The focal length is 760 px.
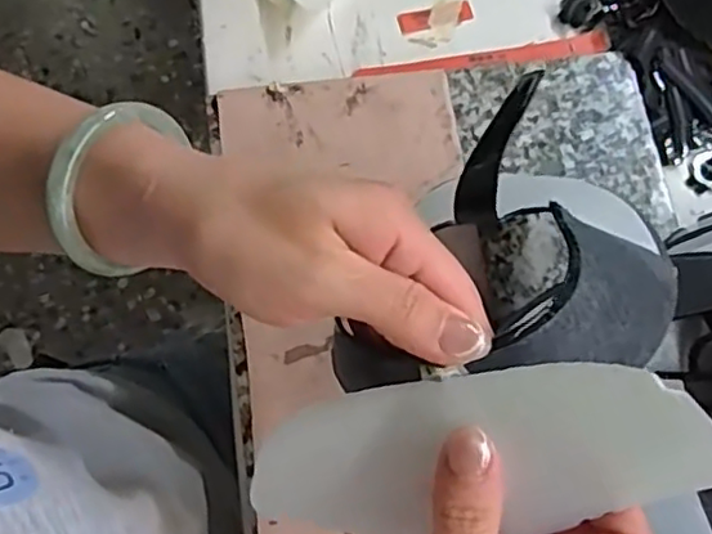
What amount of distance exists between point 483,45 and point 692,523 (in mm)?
334

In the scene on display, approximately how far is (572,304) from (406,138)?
23.2cm

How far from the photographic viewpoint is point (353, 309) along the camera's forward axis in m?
0.24

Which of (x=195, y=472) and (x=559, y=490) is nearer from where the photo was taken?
(x=559, y=490)

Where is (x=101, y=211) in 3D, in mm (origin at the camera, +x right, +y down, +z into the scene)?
(-95, -21, 284)

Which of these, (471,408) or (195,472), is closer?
(471,408)

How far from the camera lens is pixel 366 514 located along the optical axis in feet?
0.88

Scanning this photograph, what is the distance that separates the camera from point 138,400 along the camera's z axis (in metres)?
0.52

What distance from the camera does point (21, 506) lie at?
0.816ft

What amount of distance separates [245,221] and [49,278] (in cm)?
105.2

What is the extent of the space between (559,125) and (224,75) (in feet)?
0.75

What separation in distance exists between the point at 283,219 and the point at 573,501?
0.13 metres

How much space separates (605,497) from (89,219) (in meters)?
0.21

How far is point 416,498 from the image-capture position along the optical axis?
0.26 m

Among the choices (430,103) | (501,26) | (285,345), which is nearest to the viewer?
(285,345)

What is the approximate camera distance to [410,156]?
467 mm

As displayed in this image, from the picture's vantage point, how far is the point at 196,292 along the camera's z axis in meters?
1.21

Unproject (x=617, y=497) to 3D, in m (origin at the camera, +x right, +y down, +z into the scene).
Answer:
(0.083, 0.073, 0.236)

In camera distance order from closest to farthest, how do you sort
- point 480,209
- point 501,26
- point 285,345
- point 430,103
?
point 480,209 < point 285,345 < point 430,103 < point 501,26

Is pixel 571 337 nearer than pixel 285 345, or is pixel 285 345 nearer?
pixel 571 337

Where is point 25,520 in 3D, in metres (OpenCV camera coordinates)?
(-0.108, 0.083, 0.246)

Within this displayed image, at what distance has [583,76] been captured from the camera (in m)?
0.50

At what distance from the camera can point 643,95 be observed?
0.50m
